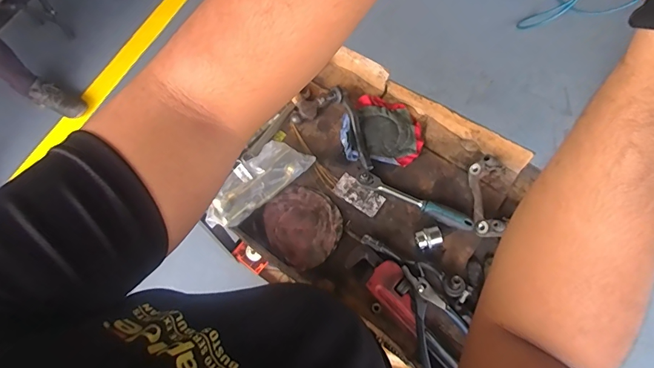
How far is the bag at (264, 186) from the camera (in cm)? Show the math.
Edges: (205, 221), (296, 150)
Physical size ≈ 22.1 cm
Apparent size = √((296 - 205)² + (221 - 150)²) = 115 px
Focal length ≈ 400 px
Depth = focal length · physical size / apparent size = 400 · 22.1 / 115 = 76.9 cm
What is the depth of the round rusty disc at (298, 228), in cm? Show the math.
Edges: (274, 197), (328, 256)
Physical size ≈ 15.4 cm
Apparent size = √((328 - 274)² + (256 - 197)²) = 80 px
Depth = focal length · physical size / apparent size = 400 · 15.4 / 80 = 77.0 cm
